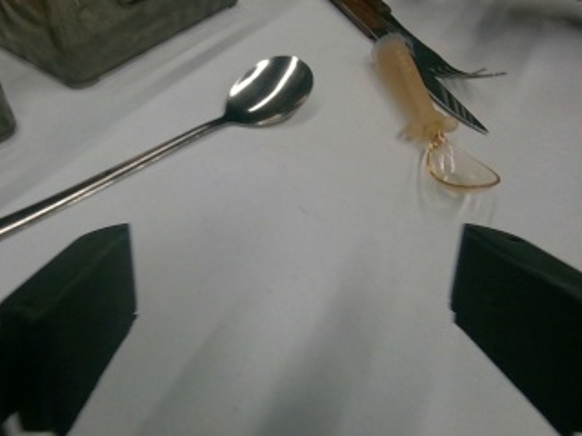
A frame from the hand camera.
the small amber plastic spoon @ x=419, y=100 z-depth (m): 0.218
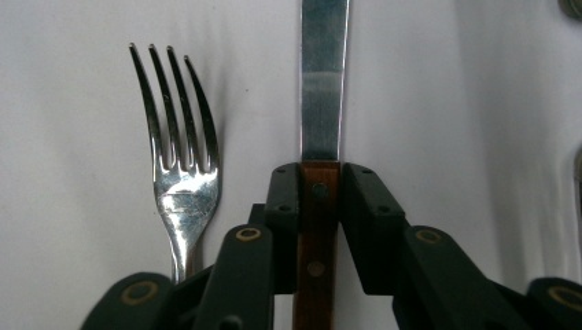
point x=364, y=215 z-depth (m): 0.073
